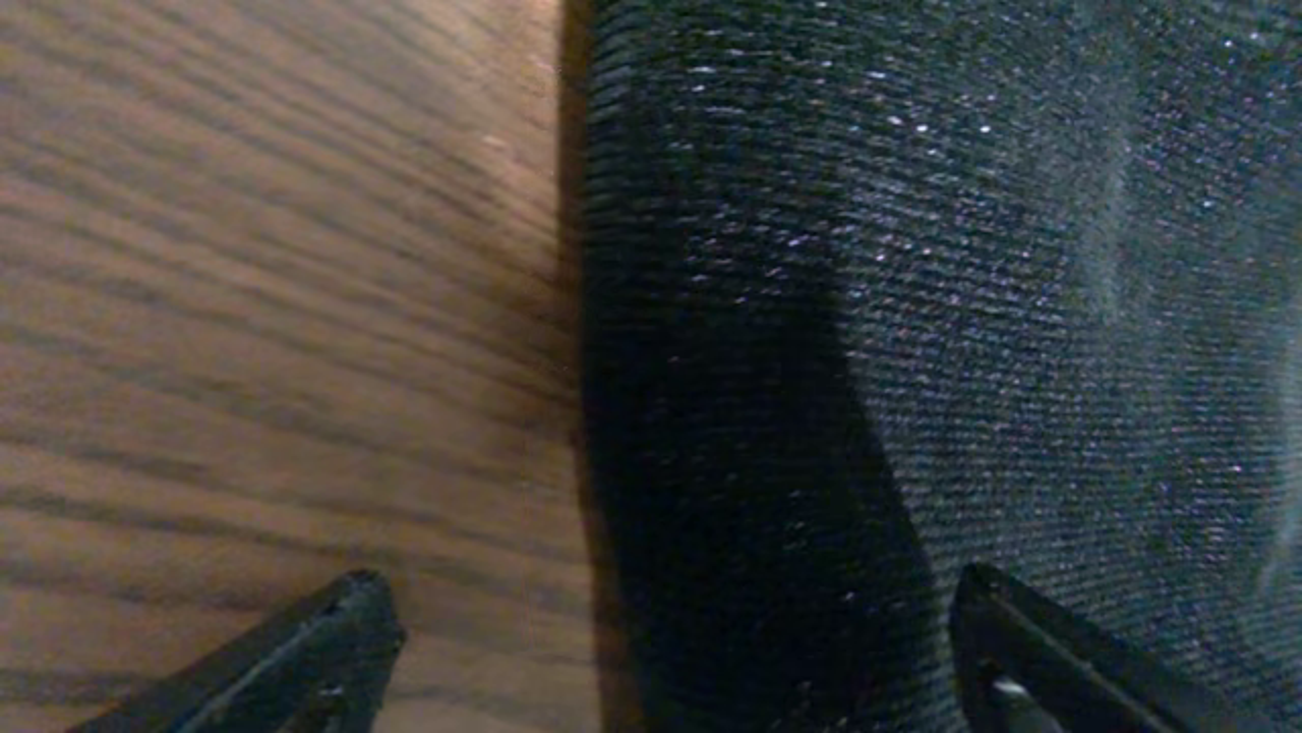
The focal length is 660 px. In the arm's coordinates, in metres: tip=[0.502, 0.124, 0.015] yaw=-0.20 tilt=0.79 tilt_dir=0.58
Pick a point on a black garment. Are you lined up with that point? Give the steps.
Black garment: at (942, 257)
Spot straight below the gripper: (557, 563)
Offset right in the image ≈ 0.068 m
Offset up in the image ≈ 0.060 m
Image right, in the arm's axes = (cos(yaw), sin(yaw)) = (cos(-0.20), sin(-0.20)) = (0.980, -0.199)
Image up, in the arm's axes = (-sin(yaw), cos(yaw)) = (0.199, 0.980)
Move = offset right × image right + offset up × image up = 0.068 × (0.980, -0.199) + 0.060 × (0.199, 0.980) = (0.079, 0.045) m
Target = tip + move = (0.502, 0.124) + (0.079, 0.045) = (0.581, 0.169) m
Distance to move = √(0.079² + 0.045²) = 0.091 m
Lined up (within 0.02 m)? 0.091 ≥ 0.02, so no
